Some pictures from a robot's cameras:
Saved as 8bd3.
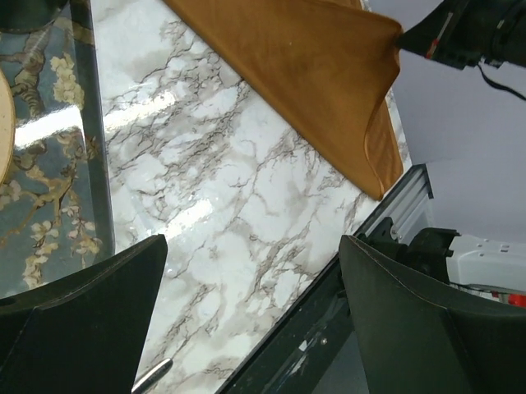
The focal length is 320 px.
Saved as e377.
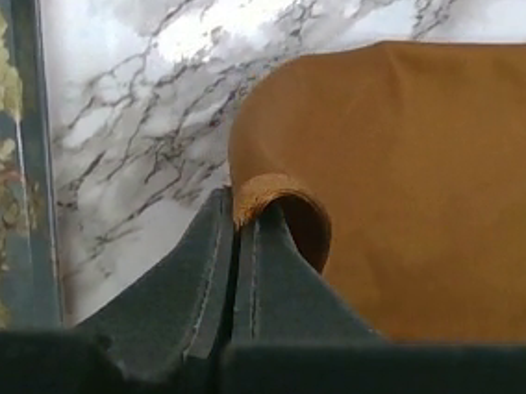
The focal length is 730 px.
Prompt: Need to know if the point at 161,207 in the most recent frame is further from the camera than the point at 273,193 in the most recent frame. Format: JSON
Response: {"answer": true}

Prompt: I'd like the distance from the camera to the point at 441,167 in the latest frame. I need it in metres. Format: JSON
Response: {"answer_m": 0.336}

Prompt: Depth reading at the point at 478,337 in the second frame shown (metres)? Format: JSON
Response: {"answer_m": 0.348}

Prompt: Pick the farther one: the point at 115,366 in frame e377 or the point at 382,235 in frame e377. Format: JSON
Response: {"answer": "point at 382,235 in frame e377"}

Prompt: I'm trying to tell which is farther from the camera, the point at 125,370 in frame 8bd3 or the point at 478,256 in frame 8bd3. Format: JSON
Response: {"answer": "point at 478,256 in frame 8bd3"}

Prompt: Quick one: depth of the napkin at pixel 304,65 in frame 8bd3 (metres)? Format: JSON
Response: {"answer_m": 0.479}

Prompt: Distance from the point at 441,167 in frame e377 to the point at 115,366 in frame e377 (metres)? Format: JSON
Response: {"answer_m": 0.307}

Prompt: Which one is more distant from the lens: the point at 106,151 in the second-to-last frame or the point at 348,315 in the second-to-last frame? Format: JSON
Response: {"answer": "point at 348,315 in the second-to-last frame"}

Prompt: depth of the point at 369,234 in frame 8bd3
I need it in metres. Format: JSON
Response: {"answer_m": 0.602}

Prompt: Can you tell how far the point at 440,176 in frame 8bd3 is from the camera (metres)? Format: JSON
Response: {"answer_m": 0.752}

